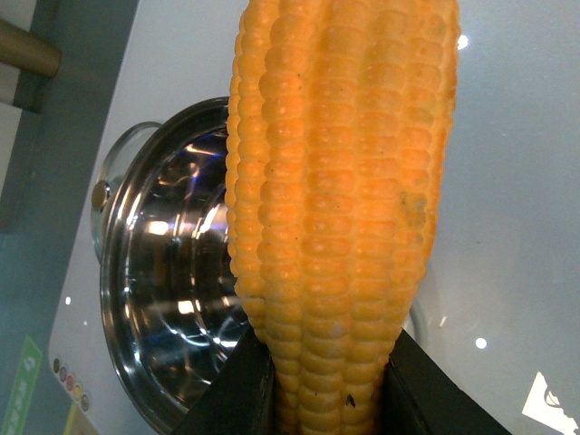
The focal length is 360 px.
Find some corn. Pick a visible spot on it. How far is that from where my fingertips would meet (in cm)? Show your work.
Where the fingertips would meet: pixel (318, 302), depth ~ 10.0 cm
Corn: pixel (343, 86), depth ~ 6.5 cm
Ahead = object depth - fingertip depth = 6.5 - 10.0 = -3.5 cm
Right of the fingertips ~ 0.2 cm
Down from the fingertips ~ -4.7 cm
Distance = sqrt(ahead**2 + right**2 + down**2) = sqrt((-3.5)**2 + 0.2**2 + (-4.7)**2) = 5.9 cm
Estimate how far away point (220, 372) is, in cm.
6.7
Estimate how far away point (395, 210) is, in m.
0.07
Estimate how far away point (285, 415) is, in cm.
7.3
